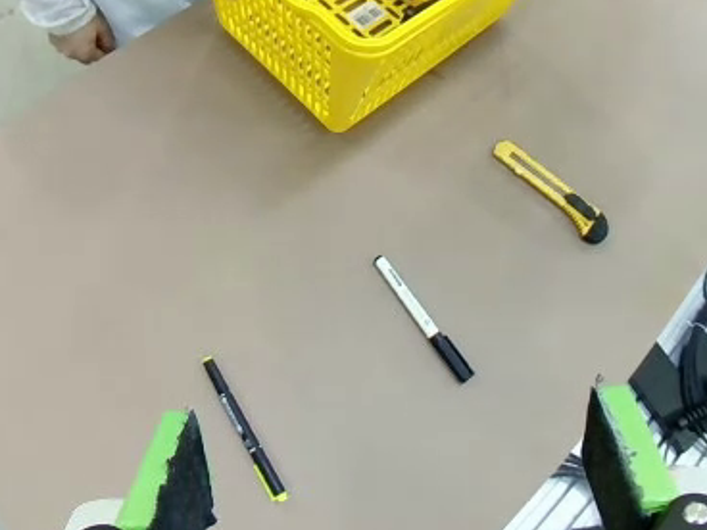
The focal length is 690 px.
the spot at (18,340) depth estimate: 22 in
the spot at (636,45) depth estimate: 32 in
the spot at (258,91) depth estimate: 27 in
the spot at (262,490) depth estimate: 22 in
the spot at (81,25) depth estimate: 34 in
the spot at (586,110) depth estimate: 29 in
